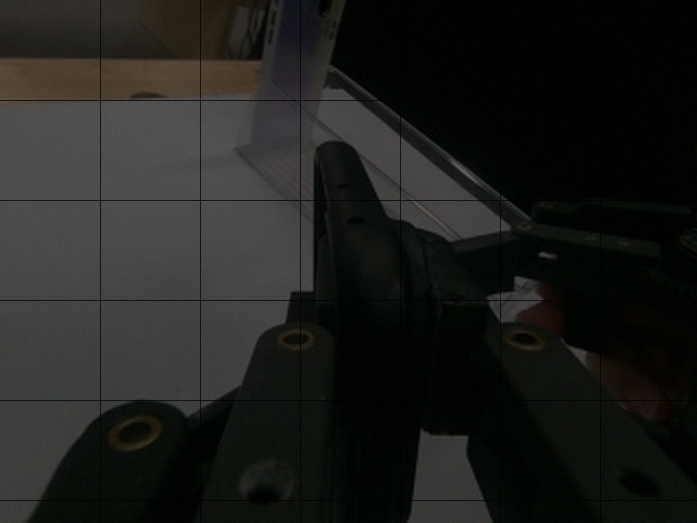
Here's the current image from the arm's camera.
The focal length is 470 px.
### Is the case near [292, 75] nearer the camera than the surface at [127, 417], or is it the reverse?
The surface at [127, 417]

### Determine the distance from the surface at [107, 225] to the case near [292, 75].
19.1 centimetres

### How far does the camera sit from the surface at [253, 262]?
31.7 centimetres

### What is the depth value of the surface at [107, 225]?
28.5 centimetres

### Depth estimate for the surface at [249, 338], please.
27.2 centimetres

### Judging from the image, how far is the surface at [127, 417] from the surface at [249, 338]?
21.3 centimetres

